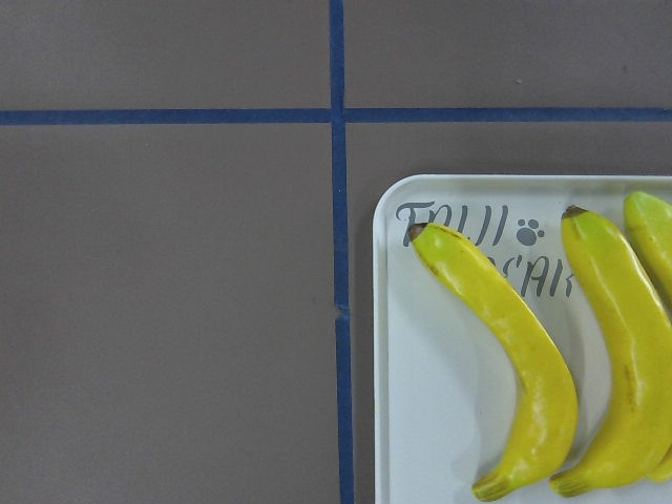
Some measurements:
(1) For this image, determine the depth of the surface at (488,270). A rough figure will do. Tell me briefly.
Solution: About 31 centimeters.
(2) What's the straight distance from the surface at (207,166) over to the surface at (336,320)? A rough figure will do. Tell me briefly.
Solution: Best guess: 14 centimeters.
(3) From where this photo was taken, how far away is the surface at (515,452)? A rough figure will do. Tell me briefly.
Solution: Approximately 32 centimeters.
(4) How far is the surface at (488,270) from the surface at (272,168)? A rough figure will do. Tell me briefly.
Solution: Around 16 centimeters, point to point.
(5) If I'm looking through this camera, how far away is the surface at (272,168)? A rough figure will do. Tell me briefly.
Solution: Close to 34 centimeters.
